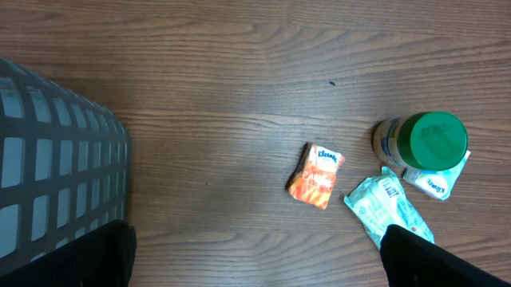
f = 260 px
fingertips to the green-lidded jar near x=421, y=139 (mm): 257
the grey basket near x=65, y=139 horizontal side vs hand: left
the grey basket near x=65, y=139 distance along gripper axis (mm): 102
fingertips → the orange tissue pack near x=314, y=175 (mm): 242
